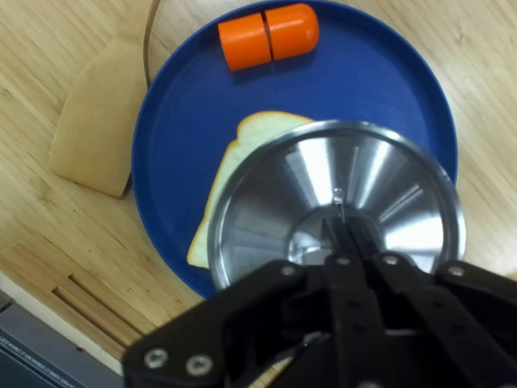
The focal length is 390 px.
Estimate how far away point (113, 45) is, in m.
0.292
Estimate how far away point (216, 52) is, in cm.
29.9
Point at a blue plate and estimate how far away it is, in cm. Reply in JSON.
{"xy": [362, 81], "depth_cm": 30.8}
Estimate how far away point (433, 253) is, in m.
0.179
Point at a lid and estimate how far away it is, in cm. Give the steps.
Location: (327, 172)
Edges: (210, 210), (455, 189)
Apparent size = √((455 - 210)² + (210 - 189)²) = 246 px
Real size ≈ 11.1 cm
Distance from the camera = focal length · real size / apparent size = 390 · 11.1 / 246 = 17.6 cm
